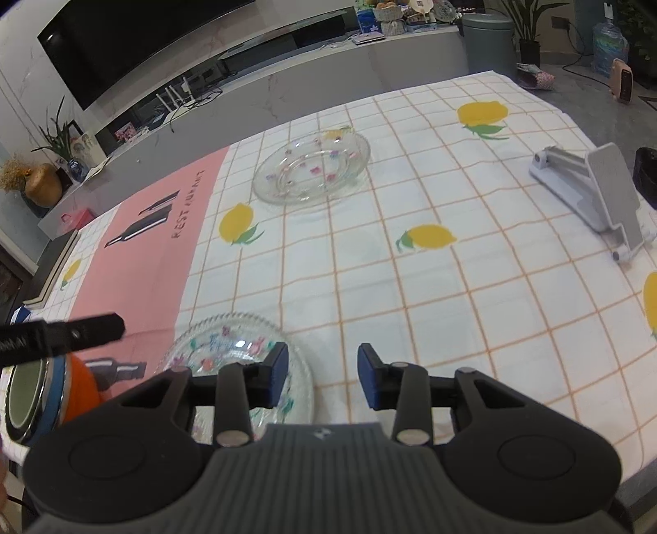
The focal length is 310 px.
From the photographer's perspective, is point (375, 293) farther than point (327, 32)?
No

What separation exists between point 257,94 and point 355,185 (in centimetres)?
125.8

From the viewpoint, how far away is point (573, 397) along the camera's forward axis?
0.452 feet

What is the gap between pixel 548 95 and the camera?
3.165 feet

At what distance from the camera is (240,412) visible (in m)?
0.066

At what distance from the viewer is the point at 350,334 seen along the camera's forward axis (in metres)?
0.220

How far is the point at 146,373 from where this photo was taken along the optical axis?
259 mm

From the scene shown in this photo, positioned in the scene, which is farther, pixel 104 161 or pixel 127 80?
pixel 104 161

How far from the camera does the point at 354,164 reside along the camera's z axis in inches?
13.12

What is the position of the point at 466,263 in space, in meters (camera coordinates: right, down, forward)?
(0.110, -0.011, 0.222)

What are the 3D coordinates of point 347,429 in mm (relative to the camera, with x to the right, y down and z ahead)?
(5, 32, 58)

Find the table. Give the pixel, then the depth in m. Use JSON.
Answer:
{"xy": [410, 287], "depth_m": 0.226}

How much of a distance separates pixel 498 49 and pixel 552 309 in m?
1.312

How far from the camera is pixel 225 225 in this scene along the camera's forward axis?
1.154 feet

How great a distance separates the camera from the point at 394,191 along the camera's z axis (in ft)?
0.963

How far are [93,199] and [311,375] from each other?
2120mm

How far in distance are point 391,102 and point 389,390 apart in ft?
1.493

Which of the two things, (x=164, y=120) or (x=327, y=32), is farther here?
(x=164, y=120)
